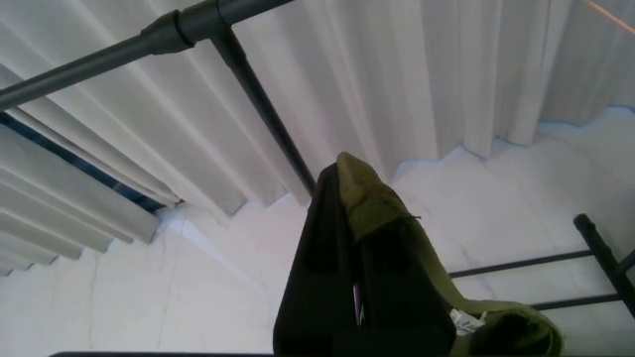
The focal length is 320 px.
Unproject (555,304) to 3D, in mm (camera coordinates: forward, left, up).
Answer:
(995, -741, -384)

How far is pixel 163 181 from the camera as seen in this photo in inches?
60.92

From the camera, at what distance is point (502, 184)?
1277 mm

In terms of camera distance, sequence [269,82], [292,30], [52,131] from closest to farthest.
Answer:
[292,30] → [269,82] → [52,131]

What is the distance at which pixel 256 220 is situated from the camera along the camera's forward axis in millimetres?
1586

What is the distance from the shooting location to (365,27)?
3.113 ft

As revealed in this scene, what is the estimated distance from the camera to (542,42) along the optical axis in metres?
0.973

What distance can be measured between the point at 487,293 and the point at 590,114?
32.47 inches

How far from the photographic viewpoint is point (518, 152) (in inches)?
52.23

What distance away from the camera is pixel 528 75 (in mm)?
1081

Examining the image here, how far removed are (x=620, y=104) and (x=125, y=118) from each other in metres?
1.892

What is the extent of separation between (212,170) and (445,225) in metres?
1.019

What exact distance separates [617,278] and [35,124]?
6.616 feet

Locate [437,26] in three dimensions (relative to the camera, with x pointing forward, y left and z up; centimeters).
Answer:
(95.0, -35.8, 46.1)

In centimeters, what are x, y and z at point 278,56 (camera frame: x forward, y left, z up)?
(100.4, 11.9, 39.2)

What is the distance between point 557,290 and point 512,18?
33.49 inches

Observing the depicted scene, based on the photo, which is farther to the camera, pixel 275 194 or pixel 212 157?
pixel 275 194

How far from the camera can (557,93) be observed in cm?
119.7

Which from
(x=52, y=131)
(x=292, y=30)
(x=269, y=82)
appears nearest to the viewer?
(x=292, y=30)

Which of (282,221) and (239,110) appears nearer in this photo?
(239,110)

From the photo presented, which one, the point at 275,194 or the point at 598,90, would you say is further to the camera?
the point at 275,194

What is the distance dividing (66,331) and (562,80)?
243.9cm

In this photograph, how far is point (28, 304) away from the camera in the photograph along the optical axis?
1787 mm
